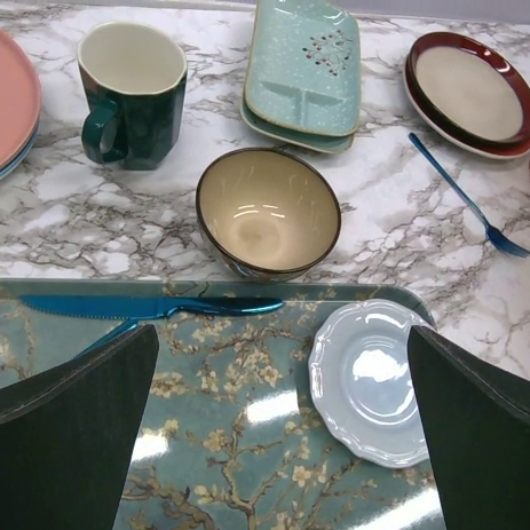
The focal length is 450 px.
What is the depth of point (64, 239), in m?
0.395
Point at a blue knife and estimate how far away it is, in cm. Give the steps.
Pixel: (112, 308)
Edge pixels: (29, 306), (275, 310)
Apparent size = √((275 - 29)² + (310 - 306)²) = 246 px
Actual size ≈ 20.3 cm
Distance from the camera = focal length × actual size / apparent size = 450 × 20.3 / 246 = 37.1 cm
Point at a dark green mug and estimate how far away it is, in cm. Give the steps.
Pixel: (133, 69)
Edge pixels: (86, 95), (183, 95)
Apparent size = 183 - 86 = 97 px
Actual size ≈ 7.6 cm
Distance from the camera = focal length × actual size / apparent size = 450 × 7.6 / 97 = 35.3 cm
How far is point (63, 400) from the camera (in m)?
0.093
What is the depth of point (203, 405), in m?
0.361
